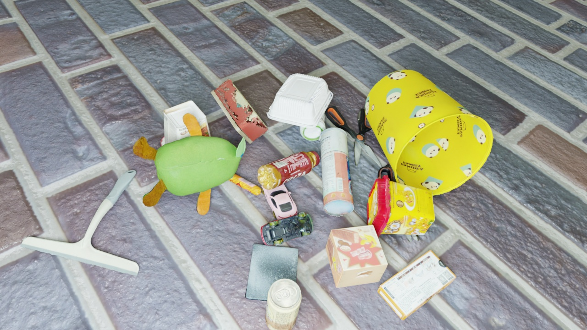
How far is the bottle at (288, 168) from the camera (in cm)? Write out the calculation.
Edge pixels: (258, 180), (319, 157)
Actual size parallel to the image plane ≈ 15.5 cm
Apparent size = √((319 - 258)² + (180 - 157)²) = 65 px
Focal length ≈ 420 px
Distance from the camera = focal length · actual size / apparent size = 420 · 15.5 / 65 = 100.2 cm
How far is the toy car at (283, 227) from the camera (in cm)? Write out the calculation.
Edge pixels: (261, 237), (312, 221)
Actual size parallel to the image plane ≈ 11.3 cm
Apparent size = √((312 - 261)² + (237 - 221)²) = 53 px
Distance from the camera = focal length · actual size / apparent size = 420 · 11.3 / 53 = 89.5 cm
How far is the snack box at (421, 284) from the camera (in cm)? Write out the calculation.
Edge pixels: (388, 305), (442, 263)
Actual size parallel to the image plane ≈ 14.0 cm
Apparent size = √((442 - 388)² + (305 - 263)²) = 68 px
Distance from the camera = focal length · actual size / apparent size = 420 · 14.0 / 68 = 86.5 cm
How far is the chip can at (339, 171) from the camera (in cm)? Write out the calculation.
Edge pixels: (331, 127), (339, 216)
Actual size parallel to the image plane ≈ 21.2 cm
Apparent size = √((339 - 331)² + (216 - 127)²) = 89 px
Distance from the camera = focal length · actual size / apparent size = 420 · 21.2 / 89 = 100.0 cm
